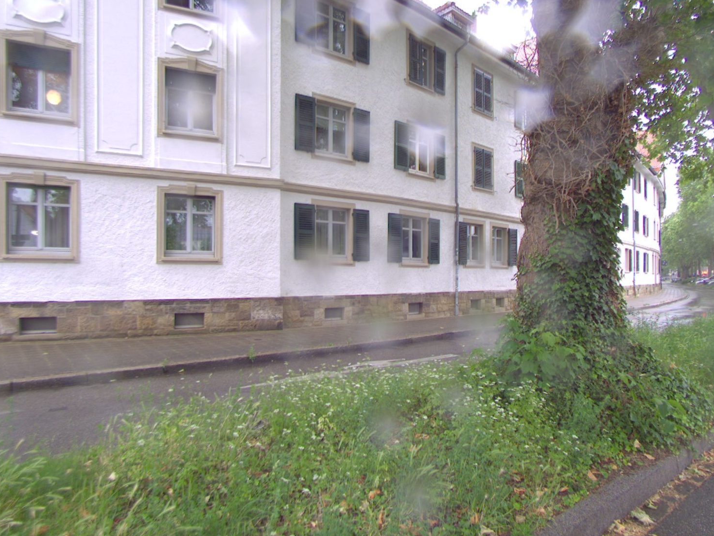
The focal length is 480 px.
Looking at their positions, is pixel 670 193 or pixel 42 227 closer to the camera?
pixel 42 227

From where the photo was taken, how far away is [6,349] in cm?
959

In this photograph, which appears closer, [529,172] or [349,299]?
[529,172]

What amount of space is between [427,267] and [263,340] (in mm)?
7550

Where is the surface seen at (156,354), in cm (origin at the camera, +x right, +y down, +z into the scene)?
(-376, 156, 918)

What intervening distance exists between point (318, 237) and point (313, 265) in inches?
45.0

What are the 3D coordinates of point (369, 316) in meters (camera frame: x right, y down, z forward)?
(0.39, 1.43, 14.75)

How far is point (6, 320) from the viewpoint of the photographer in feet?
34.6

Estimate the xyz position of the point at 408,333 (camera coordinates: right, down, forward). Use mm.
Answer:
(1316, 1616, 12253)

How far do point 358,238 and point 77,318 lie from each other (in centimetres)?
754

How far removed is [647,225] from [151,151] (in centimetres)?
3897

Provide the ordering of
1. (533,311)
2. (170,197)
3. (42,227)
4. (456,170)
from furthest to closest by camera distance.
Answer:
(456,170) > (170,197) > (42,227) > (533,311)

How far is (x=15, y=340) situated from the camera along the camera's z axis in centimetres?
1059

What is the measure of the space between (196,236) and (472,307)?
10.6m

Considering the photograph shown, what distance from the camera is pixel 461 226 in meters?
17.8

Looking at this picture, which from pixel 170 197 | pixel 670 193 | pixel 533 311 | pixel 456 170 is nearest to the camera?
pixel 533 311

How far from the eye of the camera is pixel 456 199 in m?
17.7

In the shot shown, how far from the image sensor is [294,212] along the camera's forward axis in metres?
13.4

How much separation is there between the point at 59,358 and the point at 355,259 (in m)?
8.09

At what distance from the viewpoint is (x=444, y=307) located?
17.1 meters

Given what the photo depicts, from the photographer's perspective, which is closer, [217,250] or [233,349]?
[233,349]

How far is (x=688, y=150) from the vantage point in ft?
58.9

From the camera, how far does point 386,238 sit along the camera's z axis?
1533 centimetres
